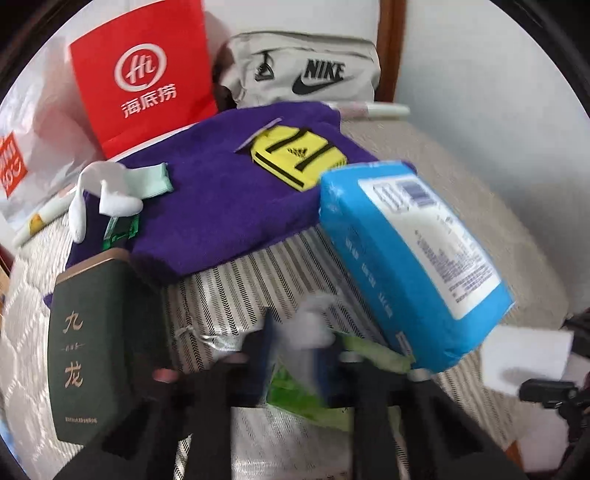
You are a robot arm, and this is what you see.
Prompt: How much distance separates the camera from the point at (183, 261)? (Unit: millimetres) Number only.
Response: 156

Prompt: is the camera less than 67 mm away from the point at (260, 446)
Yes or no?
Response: no

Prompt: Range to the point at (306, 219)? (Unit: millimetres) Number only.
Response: 191

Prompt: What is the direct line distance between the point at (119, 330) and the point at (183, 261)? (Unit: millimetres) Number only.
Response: 77

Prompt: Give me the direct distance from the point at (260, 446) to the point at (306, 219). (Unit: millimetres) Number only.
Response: 177

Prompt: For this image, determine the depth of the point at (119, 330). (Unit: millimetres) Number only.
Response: 89

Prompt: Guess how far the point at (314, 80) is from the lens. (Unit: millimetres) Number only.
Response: 313

